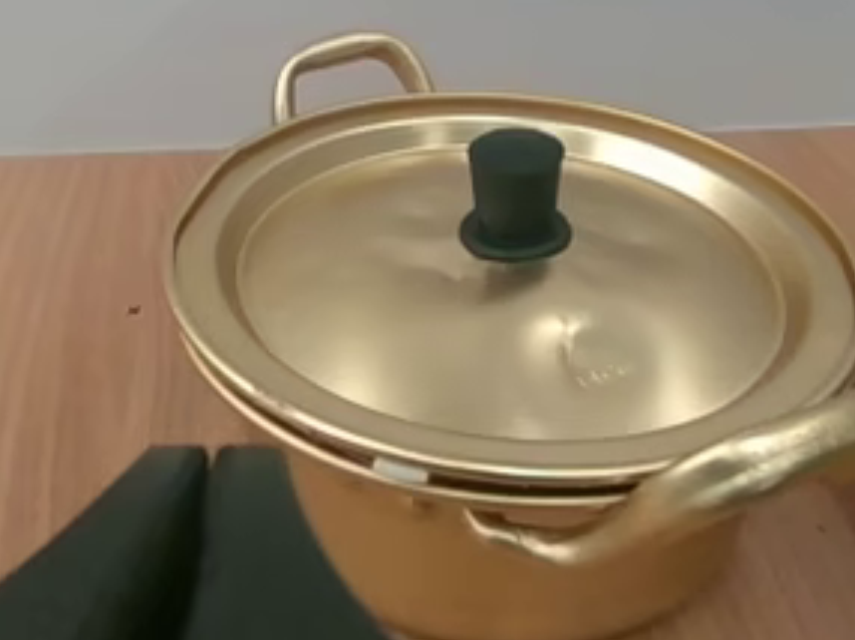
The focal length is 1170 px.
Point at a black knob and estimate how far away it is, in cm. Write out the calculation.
Location: (518, 195)
Endpoints: (515, 127), (515, 264)
Apparent size = 264 − 127 = 137 px
True size ≈ 3.4 cm
Depth = focal length × true size / apparent size = 1170 × 3.4 / 137 = 29.0 cm
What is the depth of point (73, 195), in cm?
46.6
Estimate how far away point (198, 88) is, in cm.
48.6
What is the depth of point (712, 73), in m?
0.494
